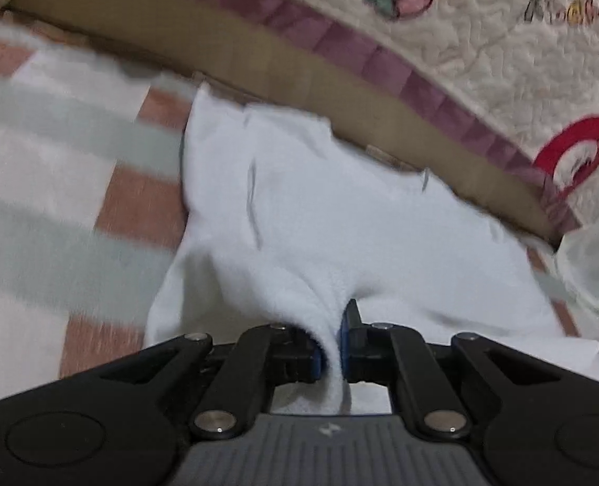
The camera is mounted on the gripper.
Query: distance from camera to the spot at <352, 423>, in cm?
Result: I'd say 6.2 centimeters.
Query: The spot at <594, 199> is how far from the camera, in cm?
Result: The depth is 60.9 centimeters.
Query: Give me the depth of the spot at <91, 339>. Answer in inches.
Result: Roughly 7.2 inches from the viewpoint.
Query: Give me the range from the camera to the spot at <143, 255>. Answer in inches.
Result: 9.3 inches or so.
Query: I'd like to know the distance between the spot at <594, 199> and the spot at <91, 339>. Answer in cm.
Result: roughly 82.7 centimeters
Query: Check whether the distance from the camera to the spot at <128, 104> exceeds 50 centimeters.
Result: no
